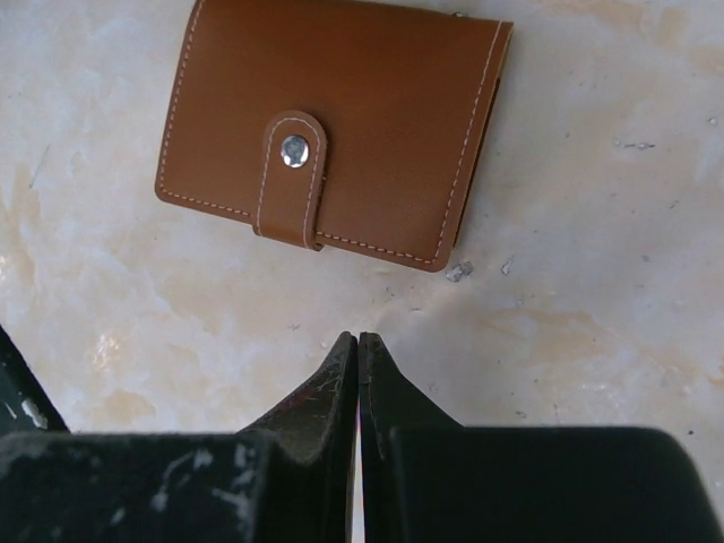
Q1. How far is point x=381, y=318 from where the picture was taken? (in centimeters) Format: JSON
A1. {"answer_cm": 16.6}

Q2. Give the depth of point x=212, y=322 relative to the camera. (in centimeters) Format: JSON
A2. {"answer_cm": 18.5}

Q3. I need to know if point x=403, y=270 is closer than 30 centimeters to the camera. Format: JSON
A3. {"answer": true}

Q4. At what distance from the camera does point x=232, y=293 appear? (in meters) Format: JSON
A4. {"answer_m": 0.182}

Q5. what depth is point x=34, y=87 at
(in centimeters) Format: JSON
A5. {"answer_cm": 20.8}

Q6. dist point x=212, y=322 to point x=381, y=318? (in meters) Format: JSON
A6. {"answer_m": 0.066}

